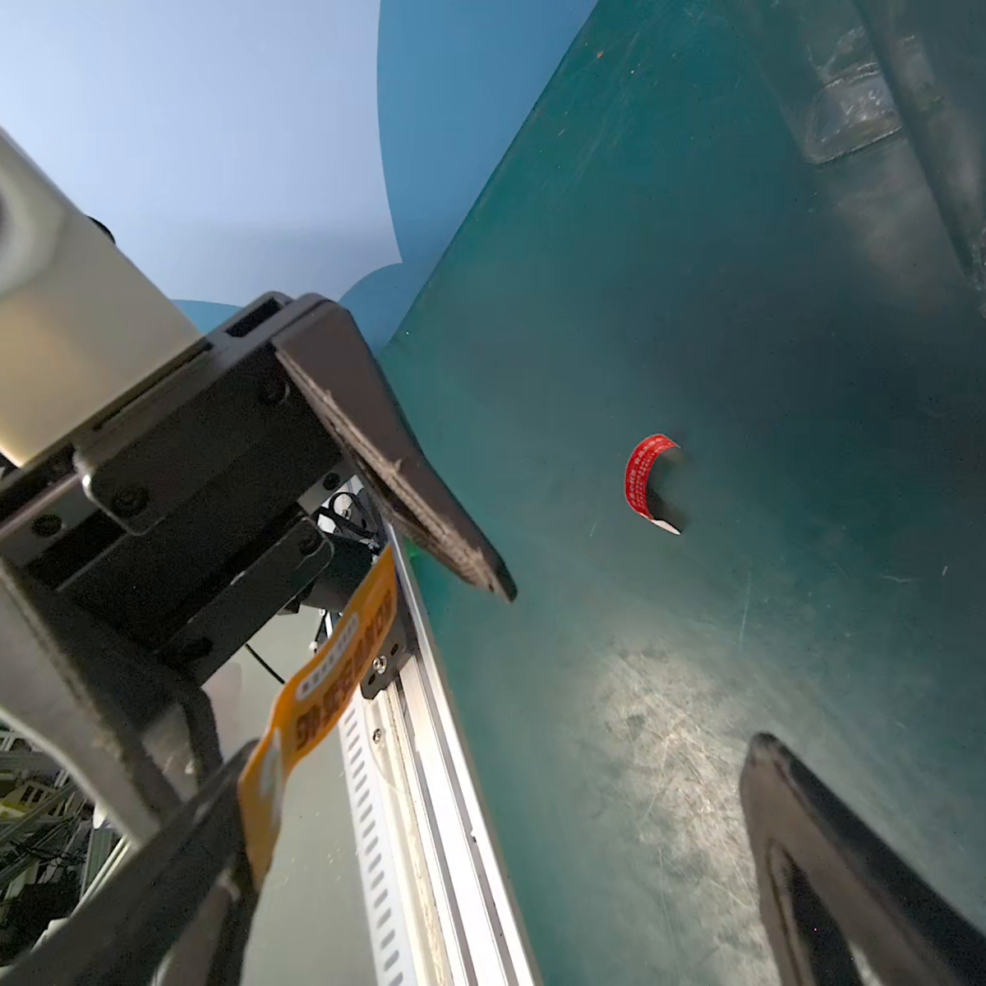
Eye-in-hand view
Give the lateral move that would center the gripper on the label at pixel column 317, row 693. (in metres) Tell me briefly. 0.039 m left, roughly.
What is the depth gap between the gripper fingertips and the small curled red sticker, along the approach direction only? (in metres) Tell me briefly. 0.242 m or so.
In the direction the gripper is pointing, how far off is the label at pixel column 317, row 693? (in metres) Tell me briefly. 0.021 m forward.
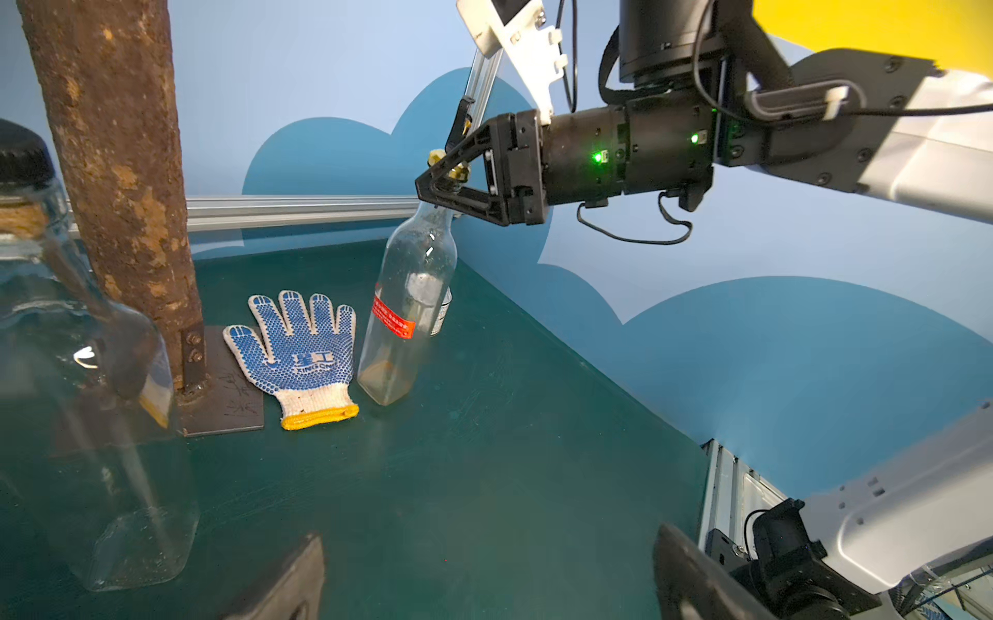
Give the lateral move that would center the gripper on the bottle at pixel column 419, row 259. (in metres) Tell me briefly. 0.065 m left, roughly.
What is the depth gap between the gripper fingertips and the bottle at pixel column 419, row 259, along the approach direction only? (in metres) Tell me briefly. 0.252 m or so.
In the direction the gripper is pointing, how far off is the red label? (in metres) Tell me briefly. 0.253 m forward.
